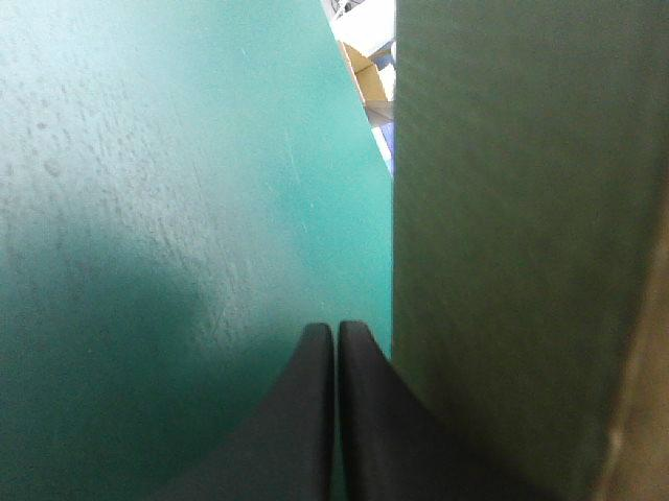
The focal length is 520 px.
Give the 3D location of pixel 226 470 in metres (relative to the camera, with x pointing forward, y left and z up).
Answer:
(0.065, 0.013, -0.031)

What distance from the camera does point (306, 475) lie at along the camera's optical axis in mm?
63

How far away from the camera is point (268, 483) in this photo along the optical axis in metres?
0.061

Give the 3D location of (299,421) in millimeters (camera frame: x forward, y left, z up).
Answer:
(77, 5, -29)

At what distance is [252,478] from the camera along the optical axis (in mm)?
62

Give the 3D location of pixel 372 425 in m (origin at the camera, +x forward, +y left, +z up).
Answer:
(0.076, -0.006, -0.029)

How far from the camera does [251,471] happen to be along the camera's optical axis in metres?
0.064

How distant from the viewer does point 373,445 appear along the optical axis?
7.1cm

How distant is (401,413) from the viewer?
0.078m

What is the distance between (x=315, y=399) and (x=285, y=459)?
0.67 inches

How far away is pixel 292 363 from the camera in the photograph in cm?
9.6

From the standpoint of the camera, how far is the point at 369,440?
0.237 ft

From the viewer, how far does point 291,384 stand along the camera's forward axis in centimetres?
8.8
